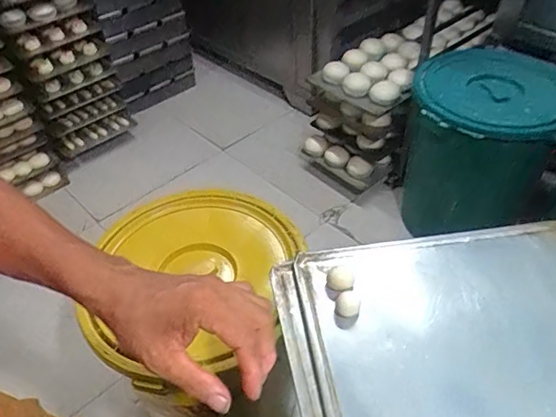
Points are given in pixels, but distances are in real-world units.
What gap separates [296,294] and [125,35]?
5.284 ft

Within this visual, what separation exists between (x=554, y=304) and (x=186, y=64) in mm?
1781

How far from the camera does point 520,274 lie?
0.481 meters

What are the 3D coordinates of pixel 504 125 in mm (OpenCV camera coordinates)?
(577, -213, 1207)

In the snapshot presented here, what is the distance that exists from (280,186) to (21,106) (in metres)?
0.973

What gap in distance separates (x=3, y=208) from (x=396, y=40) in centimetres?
142.0

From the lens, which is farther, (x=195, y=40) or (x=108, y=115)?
(x=195, y=40)

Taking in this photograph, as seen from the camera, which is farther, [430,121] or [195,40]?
[195,40]

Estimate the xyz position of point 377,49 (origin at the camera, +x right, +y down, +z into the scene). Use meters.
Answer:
(0.324, -0.514, 1.536)

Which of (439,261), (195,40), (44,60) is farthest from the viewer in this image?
(195,40)

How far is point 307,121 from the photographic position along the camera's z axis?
1.821 meters

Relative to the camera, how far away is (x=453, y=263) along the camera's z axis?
0.500 metres

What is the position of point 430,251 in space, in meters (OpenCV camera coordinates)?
(0.166, 0.047, 0.513)

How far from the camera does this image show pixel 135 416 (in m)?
1.189

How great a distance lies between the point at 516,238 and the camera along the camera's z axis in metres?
0.522

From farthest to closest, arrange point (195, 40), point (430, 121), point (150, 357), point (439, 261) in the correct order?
1. point (195, 40)
2. point (430, 121)
3. point (439, 261)
4. point (150, 357)

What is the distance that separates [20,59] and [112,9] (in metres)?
0.400

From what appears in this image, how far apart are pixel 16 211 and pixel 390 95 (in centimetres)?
127.5

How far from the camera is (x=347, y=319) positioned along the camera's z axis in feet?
1.488

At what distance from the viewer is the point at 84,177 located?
1.813m

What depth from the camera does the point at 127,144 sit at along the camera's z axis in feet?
6.299

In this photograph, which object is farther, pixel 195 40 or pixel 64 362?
pixel 195 40

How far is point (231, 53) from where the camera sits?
2.074 meters
